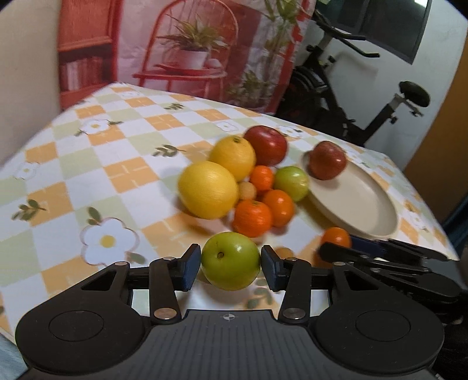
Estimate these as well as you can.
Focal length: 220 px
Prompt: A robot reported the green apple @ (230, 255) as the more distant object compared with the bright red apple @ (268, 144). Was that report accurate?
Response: No

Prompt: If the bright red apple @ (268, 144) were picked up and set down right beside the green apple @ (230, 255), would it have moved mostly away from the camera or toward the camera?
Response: Toward the camera

